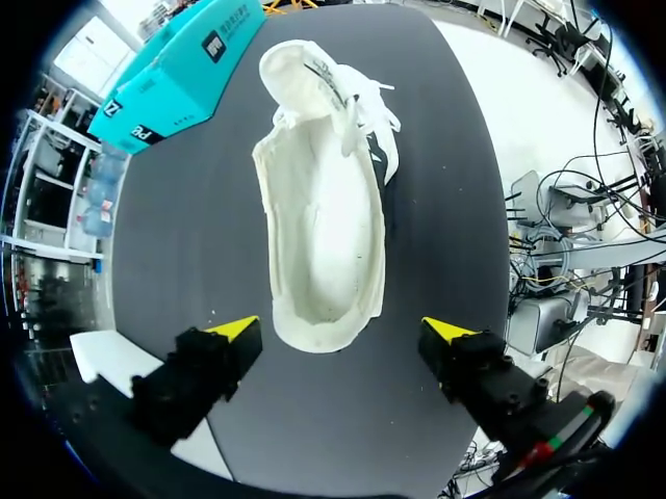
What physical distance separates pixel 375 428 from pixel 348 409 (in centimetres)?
4.8

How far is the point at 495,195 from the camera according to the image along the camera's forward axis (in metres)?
0.205

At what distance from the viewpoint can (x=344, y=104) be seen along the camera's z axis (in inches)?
4.05

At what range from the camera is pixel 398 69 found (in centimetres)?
23.9

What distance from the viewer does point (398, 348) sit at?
201 millimetres

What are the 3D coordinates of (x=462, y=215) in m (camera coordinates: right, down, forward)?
(0.134, -0.031, 0.208)

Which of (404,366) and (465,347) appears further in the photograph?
(404,366)

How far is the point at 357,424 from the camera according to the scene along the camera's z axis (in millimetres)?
195

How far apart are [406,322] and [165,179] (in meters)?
0.410

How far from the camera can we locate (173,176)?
0.884 feet

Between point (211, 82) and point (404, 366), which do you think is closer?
point (404, 366)

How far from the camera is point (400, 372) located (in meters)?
0.197

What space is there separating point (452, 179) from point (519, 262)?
2.789ft

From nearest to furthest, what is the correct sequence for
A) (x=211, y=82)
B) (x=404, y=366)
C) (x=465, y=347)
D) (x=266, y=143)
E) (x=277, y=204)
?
1. (x=465, y=347)
2. (x=266, y=143)
3. (x=277, y=204)
4. (x=404, y=366)
5. (x=211, y=82)

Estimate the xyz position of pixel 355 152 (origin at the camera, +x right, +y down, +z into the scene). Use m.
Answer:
(0.010, -0.055, 0.123)

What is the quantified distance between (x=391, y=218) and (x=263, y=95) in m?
0.265

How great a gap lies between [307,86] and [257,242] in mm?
175

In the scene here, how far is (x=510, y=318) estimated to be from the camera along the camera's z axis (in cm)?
71.2

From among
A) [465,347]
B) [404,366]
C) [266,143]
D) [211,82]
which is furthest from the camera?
[211,82]

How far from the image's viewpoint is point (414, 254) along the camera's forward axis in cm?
21.0

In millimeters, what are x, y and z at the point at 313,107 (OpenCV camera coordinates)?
(-15, -86, 119)

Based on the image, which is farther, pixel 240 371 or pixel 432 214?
pixel 432 214

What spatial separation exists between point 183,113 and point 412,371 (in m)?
0.478
